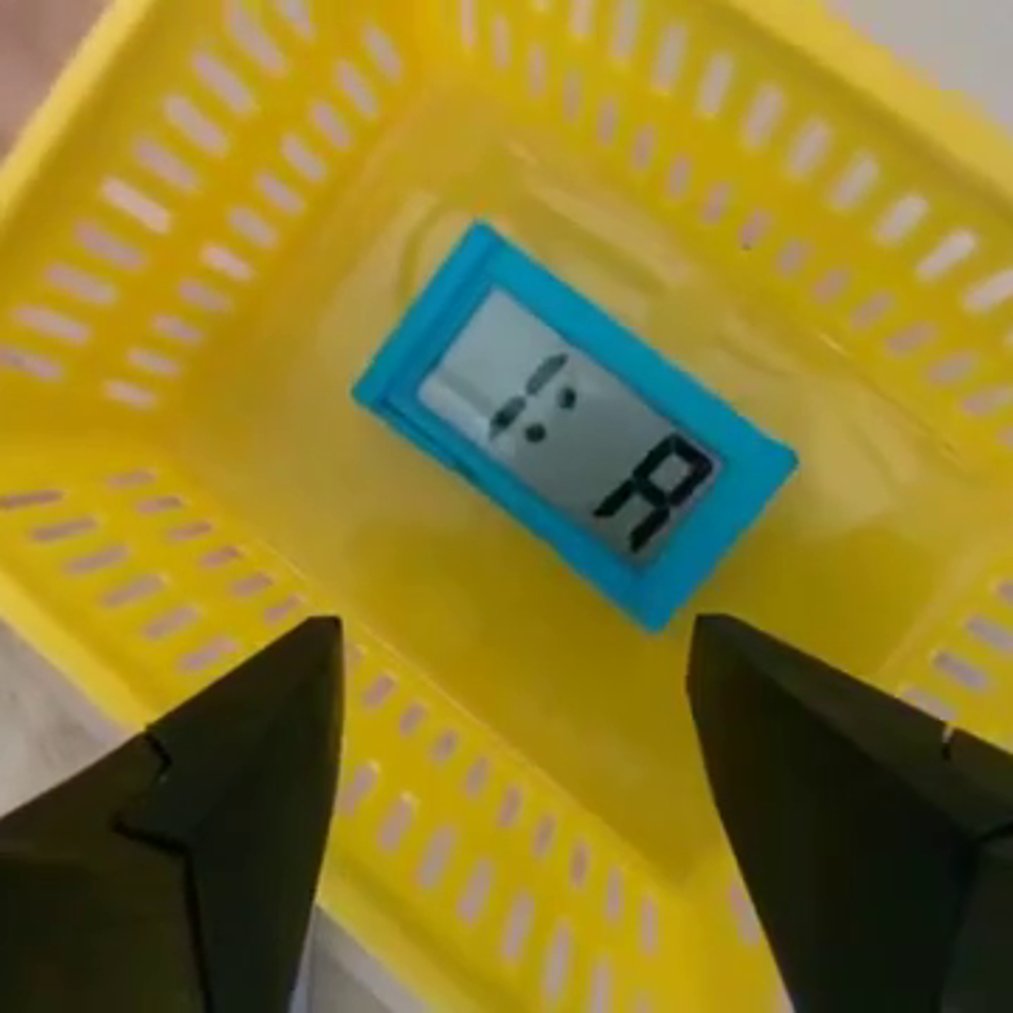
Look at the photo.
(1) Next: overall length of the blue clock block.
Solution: 6.3 cm
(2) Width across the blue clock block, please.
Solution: 3.4 cm
